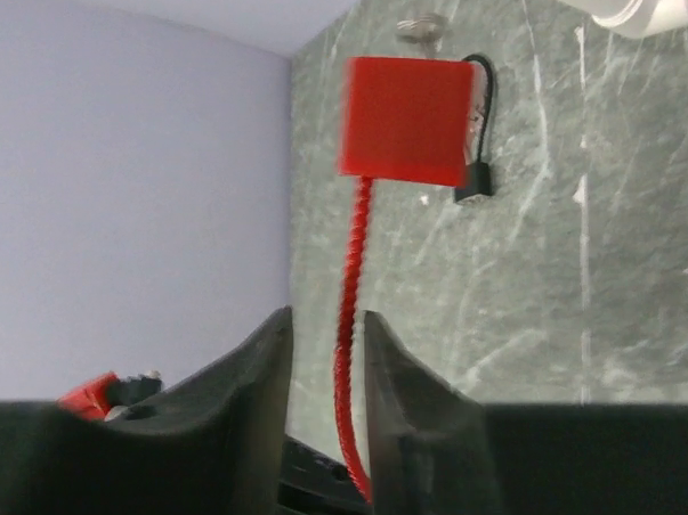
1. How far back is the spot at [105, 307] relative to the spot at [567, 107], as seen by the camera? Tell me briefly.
Roughly 0.303 m farther from the camera.
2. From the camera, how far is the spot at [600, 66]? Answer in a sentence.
The depth is 0.355 m.
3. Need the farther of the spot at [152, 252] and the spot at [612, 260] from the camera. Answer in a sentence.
The more distant is the spot at [152, 252].
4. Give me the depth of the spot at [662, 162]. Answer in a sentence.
Its depth is about 0.318 m.
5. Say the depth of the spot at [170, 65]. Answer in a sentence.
It's about 0.730 m away.
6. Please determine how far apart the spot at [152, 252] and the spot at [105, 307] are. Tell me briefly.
Approximately 0.098 m.
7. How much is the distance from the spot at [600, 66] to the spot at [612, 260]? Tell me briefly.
Looks like 0.141 m.
